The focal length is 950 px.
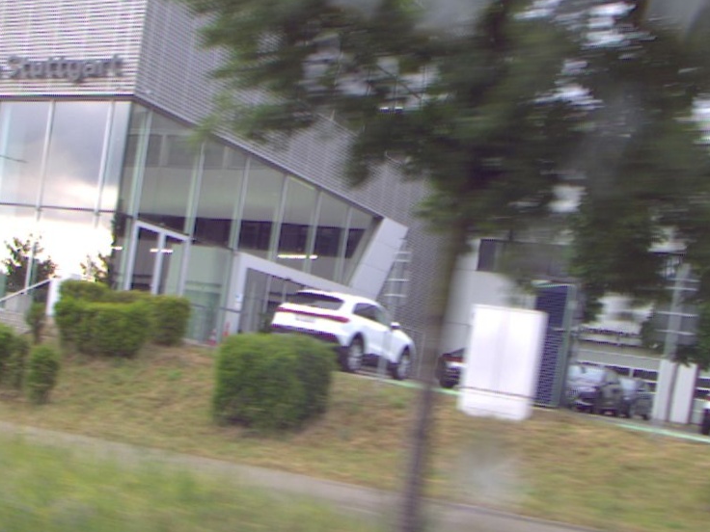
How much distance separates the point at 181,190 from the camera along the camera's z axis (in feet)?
191

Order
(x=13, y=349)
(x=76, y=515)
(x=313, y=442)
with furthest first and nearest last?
(x=13, y=349) > (x=313, y=442) > (x=76, y=515)

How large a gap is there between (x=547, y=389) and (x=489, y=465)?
14.0 feet

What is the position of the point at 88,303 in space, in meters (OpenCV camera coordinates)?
(-5.47, 0.75, 19.42)

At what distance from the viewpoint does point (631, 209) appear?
6145mm

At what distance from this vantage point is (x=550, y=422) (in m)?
15.4

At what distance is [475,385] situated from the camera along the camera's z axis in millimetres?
15898

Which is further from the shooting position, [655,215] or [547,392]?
[547,392]

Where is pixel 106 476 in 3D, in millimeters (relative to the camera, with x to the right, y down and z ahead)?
(-2386, 1935, 8877)

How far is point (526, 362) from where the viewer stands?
51.0 ft

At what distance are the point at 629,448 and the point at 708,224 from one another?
30.9ft

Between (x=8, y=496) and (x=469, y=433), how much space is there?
8925mm

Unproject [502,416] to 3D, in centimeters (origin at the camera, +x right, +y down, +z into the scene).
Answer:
(241, 239, 1558)

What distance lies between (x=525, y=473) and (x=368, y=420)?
3.30 meters

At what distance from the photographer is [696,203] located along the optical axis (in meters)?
5.66

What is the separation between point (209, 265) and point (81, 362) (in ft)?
122

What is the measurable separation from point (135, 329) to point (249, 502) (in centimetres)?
1089

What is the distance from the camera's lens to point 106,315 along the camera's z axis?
1885 centimetres

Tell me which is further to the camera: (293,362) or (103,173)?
(103,173)

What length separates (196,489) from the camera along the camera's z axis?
28.5ft

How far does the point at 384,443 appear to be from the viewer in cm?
1467

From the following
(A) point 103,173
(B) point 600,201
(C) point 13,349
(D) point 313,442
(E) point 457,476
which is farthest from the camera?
(A) point 103,173

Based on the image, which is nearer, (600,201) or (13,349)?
(600,201)
